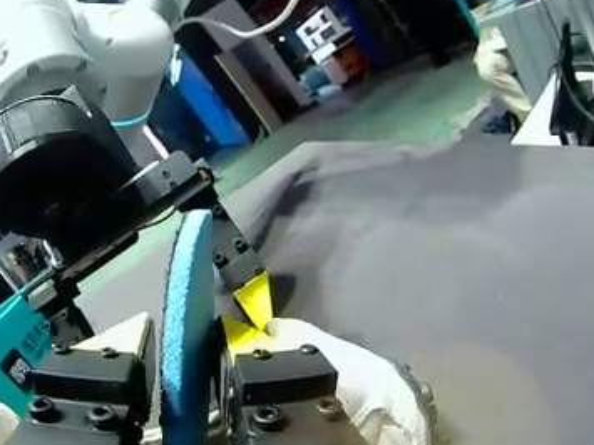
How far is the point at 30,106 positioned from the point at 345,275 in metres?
0.29

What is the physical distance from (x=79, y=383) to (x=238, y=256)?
107 millimetres

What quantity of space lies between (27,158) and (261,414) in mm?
118

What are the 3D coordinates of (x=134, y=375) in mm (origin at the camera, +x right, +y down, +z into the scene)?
(-36, 38, 73)

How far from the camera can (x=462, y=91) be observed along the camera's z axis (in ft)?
8.66

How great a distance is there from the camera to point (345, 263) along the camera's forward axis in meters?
0.35

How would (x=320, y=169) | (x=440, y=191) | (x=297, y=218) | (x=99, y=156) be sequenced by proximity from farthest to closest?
(x=320, y=169) > (x=297, y=218) > (x=440, y=191) > (x=99, y=156)

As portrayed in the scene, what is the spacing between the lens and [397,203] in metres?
0.38

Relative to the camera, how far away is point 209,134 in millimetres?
6021

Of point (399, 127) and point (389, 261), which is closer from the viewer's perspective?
point (389, 261)

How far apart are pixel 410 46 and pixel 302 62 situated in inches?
81.86

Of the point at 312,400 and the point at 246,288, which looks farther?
the point at 246,288

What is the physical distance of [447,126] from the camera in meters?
2.32

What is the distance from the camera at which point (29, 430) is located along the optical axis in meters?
0.05

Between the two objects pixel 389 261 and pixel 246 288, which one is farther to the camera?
pixel 389 261

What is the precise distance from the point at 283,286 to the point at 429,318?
0.18 meters

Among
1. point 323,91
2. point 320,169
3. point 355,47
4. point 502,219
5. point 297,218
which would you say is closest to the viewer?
point 502,219

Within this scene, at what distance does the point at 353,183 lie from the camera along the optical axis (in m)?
0.50

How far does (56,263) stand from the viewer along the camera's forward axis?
16.6 centimetres

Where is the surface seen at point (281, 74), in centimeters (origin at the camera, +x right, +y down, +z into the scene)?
(-17.4, -252.7, 574.9)

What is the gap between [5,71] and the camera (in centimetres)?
13.8

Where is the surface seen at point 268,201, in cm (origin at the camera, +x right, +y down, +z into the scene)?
(-5.3, -3.9, 66.2)

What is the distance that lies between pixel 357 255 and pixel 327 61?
590.5cm
